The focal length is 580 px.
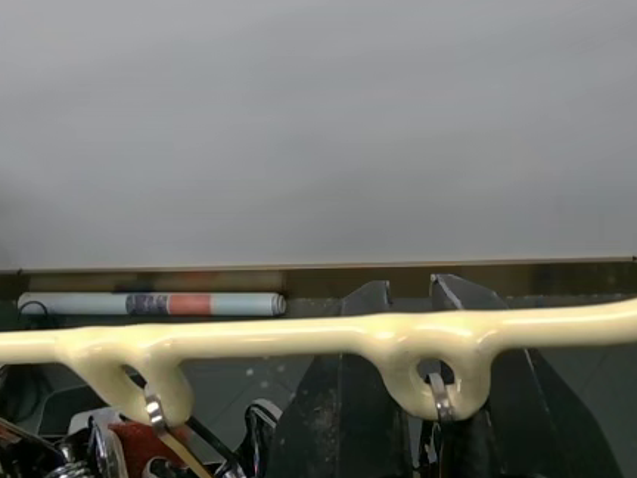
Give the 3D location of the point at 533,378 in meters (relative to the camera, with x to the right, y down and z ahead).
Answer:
(0.026, 0.017, 0.068)

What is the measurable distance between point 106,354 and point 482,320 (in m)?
0.046

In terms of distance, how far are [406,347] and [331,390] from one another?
11 mm

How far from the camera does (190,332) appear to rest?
7.2 cm

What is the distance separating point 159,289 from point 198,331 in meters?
1.138

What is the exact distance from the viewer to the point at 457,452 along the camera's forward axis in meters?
0.070

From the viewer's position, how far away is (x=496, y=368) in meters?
0.069

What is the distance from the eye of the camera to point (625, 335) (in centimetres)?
6.3

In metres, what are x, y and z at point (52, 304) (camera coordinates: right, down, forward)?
(-0.527, 0.131, 1.179)

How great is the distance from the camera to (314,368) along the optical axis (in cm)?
7.3

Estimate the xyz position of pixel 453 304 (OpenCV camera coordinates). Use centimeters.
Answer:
(2.0, 1.0, 8.2)

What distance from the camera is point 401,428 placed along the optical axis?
65 millimetres

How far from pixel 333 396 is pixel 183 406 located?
0.022 meters

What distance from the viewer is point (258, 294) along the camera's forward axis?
1103 mm

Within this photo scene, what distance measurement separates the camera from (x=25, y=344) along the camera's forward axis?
7.6cm

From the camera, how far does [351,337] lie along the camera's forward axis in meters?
0.068
